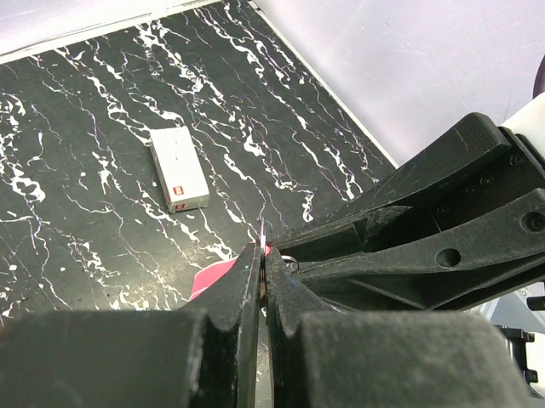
1. Range to the surface at 157,21 in mm? Say it as you would aloud.
Five hundred eighty millimetres.
2. Identify the one closer to the camera: the surface at 385,98 or the surface at 509,340.
The surface at 509,340.
3. What distance separates the surface at 314,142 from the camera in mm? Say it as you would aloud.
Six hundred eleven millimetres.
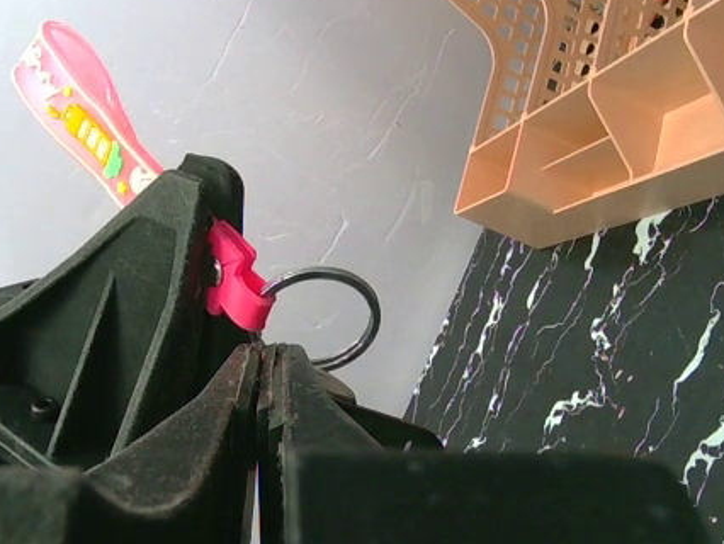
4. Range to the surface at 573,16 in mm? Say it as you would aloud.
Five hundred eighty-four millimetres.
5. Identify the one closer to the camera: the surface at 641,184 or the surface at 51,96.
The surface at 51,96.
6. What distance separates the surface at 529,436 from the camera in mm? Say it as you would aloud.
Five hundred thirty-seven millimetres.
